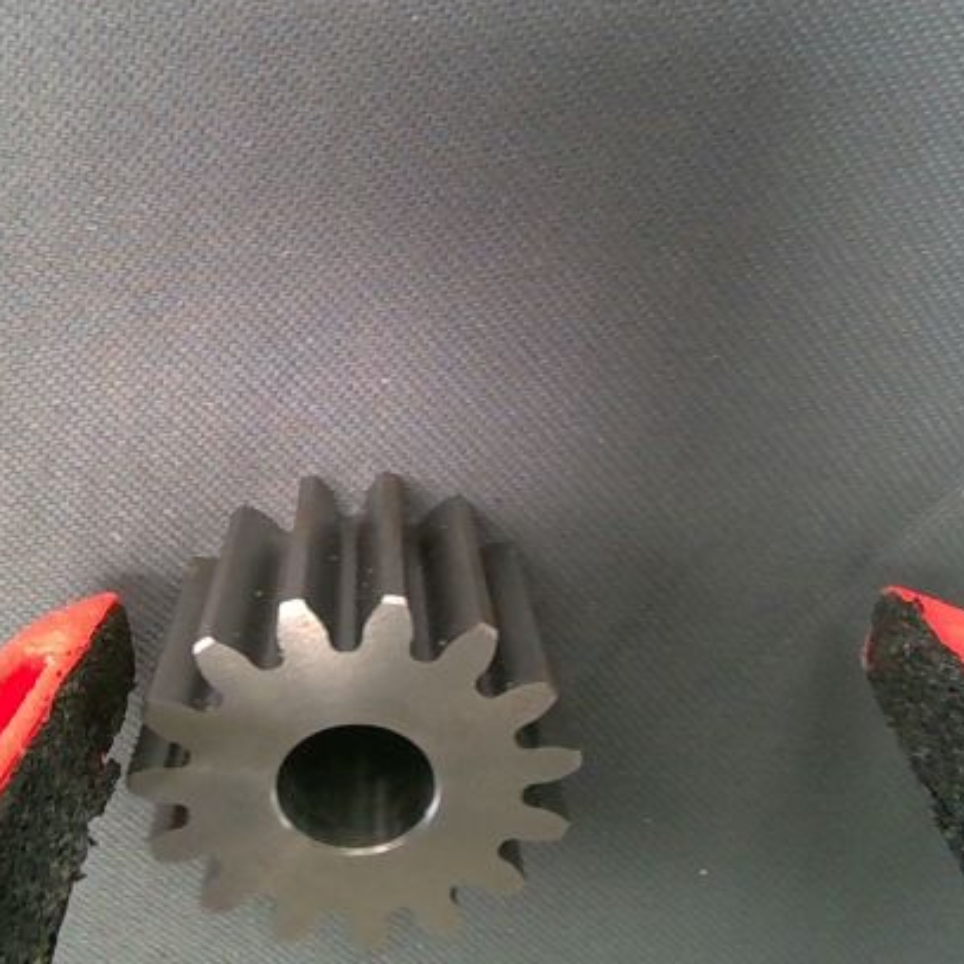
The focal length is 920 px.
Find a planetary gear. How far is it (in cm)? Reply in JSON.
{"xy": [356, 773], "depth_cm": 9.0}
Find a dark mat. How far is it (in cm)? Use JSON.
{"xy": [600, 183], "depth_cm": 9.0}
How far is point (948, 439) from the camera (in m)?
0.10
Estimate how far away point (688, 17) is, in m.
0.09
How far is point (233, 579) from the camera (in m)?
0.09
